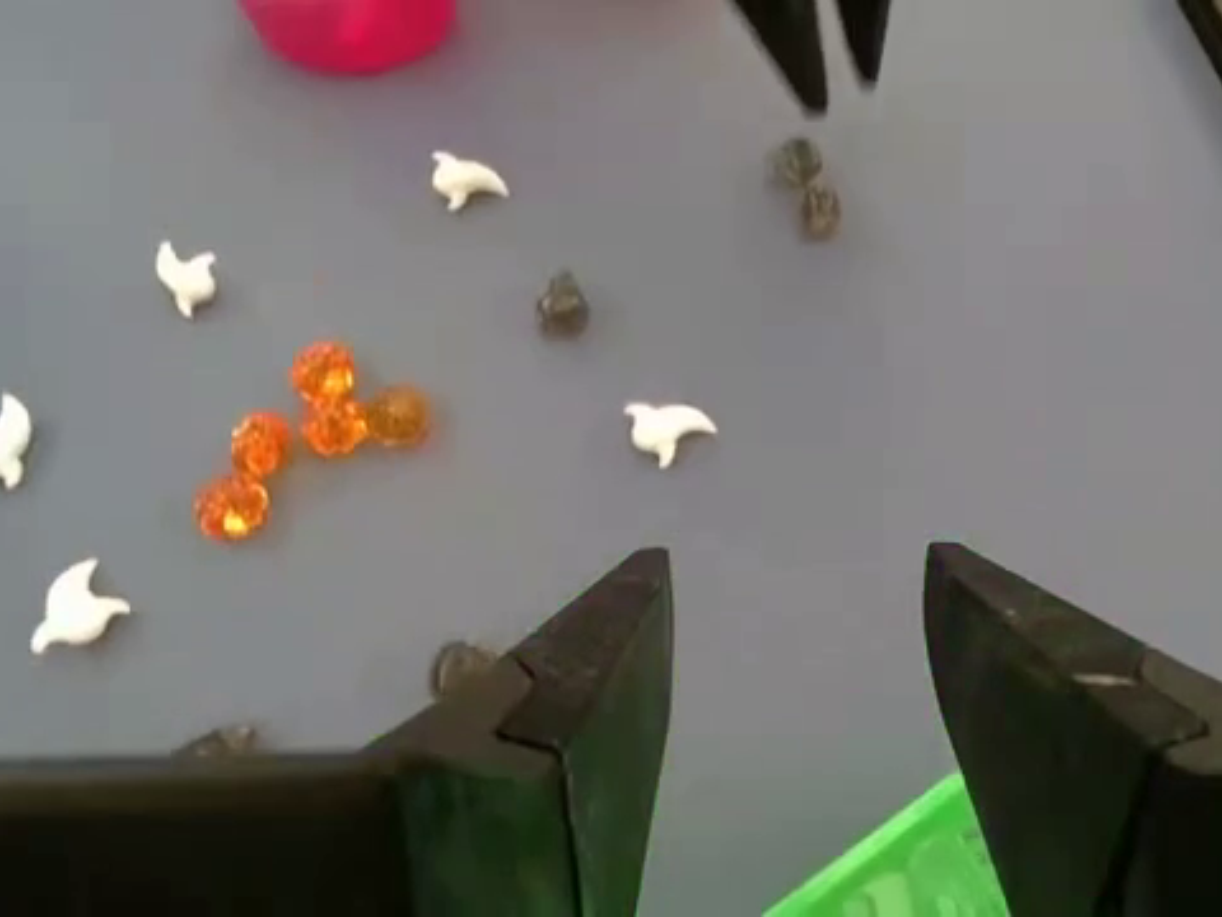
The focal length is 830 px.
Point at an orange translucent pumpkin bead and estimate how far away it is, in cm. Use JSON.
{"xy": [230, 500], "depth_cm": 28.8}
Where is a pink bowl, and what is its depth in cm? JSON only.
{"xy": [339, 36], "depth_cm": 38.2}
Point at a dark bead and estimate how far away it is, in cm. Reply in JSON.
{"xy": [563, 309], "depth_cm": 33.1}
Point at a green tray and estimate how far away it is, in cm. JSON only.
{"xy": [915, 874], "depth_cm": 24.8}
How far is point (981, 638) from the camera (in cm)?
8.6
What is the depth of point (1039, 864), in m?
0.076
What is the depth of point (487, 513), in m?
0.299
